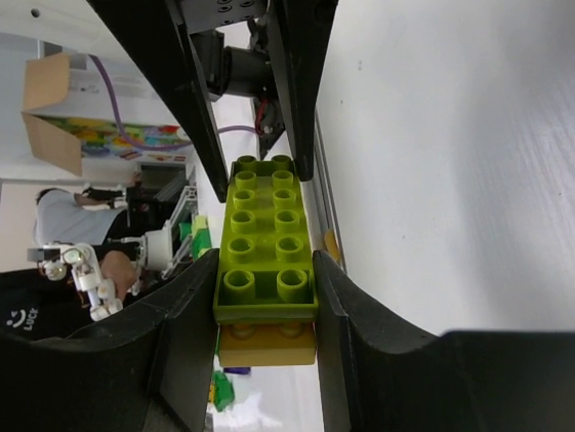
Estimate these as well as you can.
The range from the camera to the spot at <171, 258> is 110.5 centimeters.
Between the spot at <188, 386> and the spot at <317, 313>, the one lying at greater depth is the spot at <317, 313>.
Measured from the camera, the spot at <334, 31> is 41.1 centimeters away.
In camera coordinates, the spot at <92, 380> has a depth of 5.0 centimeters.
